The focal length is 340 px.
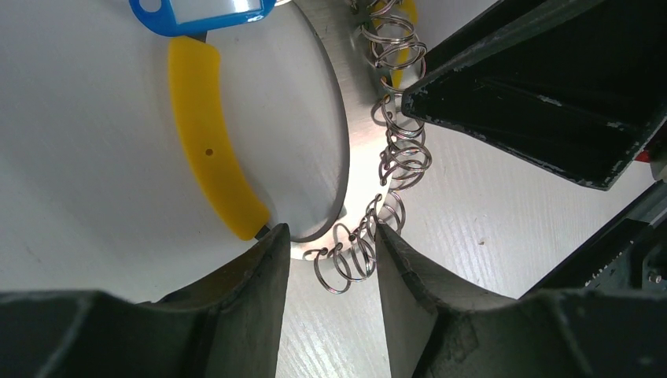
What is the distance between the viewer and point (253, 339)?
83 millimetres

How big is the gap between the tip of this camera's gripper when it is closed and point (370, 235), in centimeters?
3.3

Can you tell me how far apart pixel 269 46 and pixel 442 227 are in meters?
0.136

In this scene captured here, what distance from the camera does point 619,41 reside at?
3.68 inches

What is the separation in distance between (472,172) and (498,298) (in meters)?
0.137

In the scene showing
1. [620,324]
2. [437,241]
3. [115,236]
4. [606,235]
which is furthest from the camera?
[606,235]

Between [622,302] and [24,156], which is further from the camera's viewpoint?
[24,156]

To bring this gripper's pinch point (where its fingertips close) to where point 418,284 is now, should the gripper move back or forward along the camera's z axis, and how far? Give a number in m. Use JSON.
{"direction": "back", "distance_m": 0.067}

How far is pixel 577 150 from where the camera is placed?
0.114 metres

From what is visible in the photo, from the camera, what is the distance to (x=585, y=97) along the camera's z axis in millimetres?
105

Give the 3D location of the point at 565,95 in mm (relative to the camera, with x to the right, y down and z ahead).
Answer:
(73, -31, 107)

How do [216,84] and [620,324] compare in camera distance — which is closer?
[620,324]

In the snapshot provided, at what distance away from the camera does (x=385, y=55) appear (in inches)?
5.87

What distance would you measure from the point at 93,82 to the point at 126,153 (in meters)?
0.025

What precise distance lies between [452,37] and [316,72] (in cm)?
6.2

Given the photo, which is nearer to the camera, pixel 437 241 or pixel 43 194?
pixel 43 194

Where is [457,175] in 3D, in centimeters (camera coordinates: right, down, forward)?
(7.0, -1.0, 19.6)

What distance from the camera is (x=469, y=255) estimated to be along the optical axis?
0.218m

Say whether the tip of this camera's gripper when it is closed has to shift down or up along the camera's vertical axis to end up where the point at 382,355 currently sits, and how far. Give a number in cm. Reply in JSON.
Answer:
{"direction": "down", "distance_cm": 8.2}

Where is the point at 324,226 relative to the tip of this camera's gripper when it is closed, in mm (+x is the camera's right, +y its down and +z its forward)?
(-4, 0, 16)

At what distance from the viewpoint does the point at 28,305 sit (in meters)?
0.033

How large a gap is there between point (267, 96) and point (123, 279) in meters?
0.092

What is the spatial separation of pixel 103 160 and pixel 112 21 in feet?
0.153

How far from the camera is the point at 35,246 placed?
0.116 meters

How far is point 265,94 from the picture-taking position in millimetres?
138

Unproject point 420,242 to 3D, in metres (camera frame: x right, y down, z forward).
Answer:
(0.048, 0.029, 0.196)

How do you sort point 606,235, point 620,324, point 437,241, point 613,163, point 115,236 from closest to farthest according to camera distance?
point 620,324, point 613,163, point 115,236, point 437,241, point 606,235
